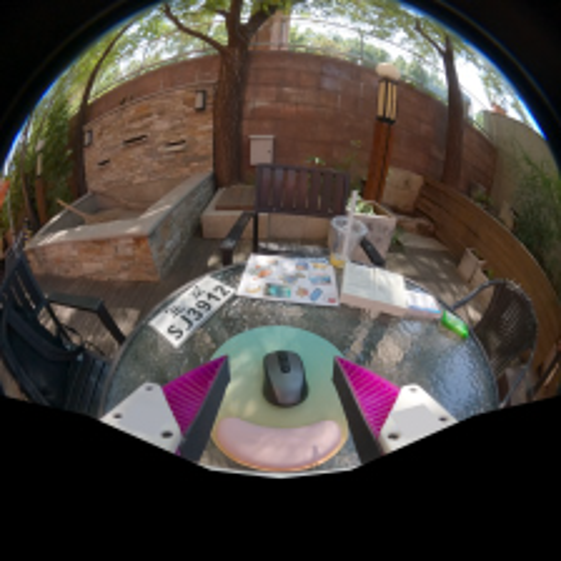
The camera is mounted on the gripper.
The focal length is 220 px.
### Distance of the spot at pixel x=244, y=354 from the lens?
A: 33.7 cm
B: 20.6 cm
A

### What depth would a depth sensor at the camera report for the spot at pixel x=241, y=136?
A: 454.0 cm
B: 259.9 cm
B

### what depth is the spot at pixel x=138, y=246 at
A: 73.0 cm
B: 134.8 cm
B

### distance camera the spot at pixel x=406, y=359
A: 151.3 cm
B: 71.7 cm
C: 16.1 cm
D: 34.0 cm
D

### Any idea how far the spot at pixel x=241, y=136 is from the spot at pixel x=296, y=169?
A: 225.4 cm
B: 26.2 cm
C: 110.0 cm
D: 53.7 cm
A

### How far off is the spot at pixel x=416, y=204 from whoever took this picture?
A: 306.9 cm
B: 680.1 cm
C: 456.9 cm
A

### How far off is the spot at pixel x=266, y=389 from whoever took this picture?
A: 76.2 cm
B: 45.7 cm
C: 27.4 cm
C

